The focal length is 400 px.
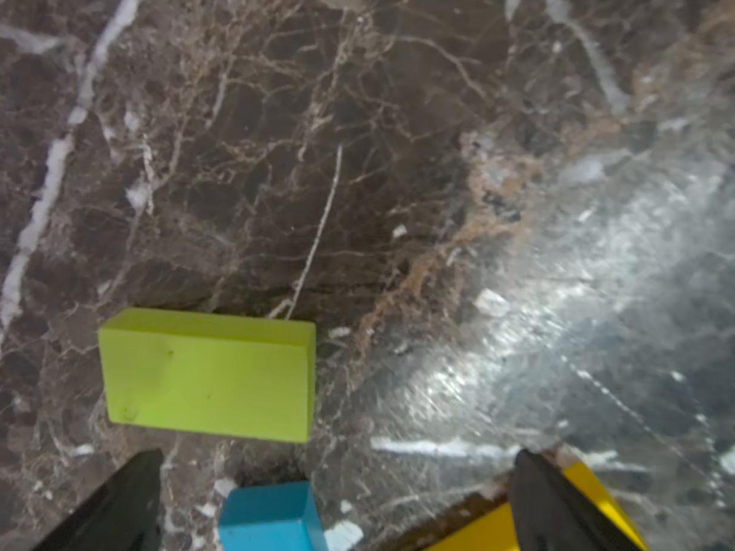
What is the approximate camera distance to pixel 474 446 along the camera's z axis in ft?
0.454

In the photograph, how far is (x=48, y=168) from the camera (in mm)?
108

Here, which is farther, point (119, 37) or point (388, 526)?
point (388, 526)

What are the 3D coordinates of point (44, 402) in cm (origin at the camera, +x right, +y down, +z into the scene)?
(-11.5, 4.2, 13.7)

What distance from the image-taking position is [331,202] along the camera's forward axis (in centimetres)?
11.2

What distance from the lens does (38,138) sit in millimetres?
106

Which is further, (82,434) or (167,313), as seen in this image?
(82,434)

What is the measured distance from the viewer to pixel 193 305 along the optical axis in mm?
123

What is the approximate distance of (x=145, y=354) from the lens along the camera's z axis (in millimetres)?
112

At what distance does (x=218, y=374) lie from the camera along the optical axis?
11.4 cm

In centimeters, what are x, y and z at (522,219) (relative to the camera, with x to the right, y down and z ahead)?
(4.2, -1.5, 11.3)

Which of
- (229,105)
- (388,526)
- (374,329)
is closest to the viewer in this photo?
(229,105)

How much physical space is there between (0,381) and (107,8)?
124 mm

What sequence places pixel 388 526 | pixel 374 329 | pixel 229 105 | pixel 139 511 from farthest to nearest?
1. pixel 388 526
2. pixel 374 329
3. pixel 229 105
4. pixel 139 511

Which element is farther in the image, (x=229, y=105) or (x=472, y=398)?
(x=472, y=398)

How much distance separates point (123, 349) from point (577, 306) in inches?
5.13

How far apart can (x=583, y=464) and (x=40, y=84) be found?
19.4 centimetres

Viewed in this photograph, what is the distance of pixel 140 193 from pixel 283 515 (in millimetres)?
104

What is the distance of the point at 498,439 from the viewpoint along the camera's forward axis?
13.7 cm

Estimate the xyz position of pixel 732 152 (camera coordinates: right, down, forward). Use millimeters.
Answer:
(91, -29, 107)

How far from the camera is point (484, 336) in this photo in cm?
12.5

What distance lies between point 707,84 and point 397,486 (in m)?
0.139

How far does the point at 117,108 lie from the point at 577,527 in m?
0.137
